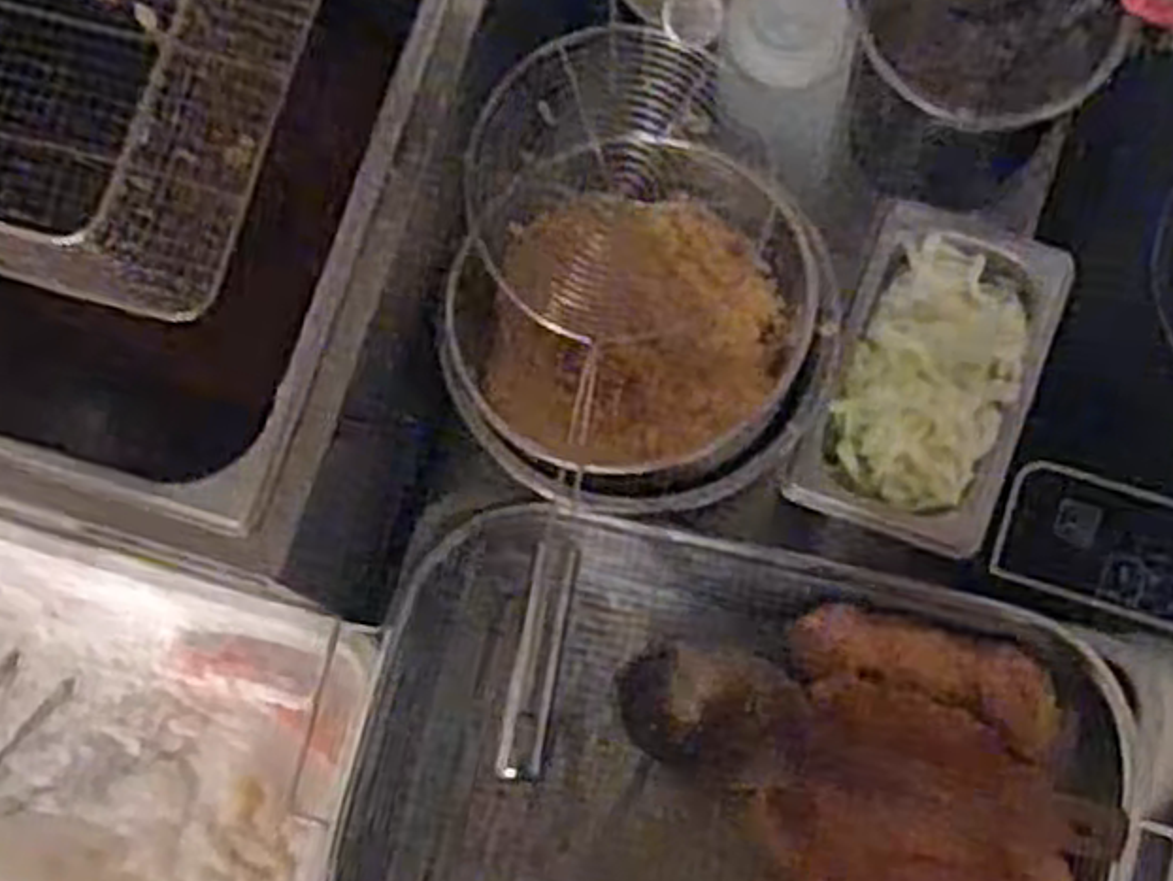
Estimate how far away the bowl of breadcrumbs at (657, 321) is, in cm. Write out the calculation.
Edge pixels: (442, 319), (827, 319)
True size ≈ 19.3 cm
Size in the image = 827 - 442 = 385 px
Focal length ≈ 1360 px
Distance = focal length · true size / size in the image = 1360 · 19.3 / 385 = 68.2 cm
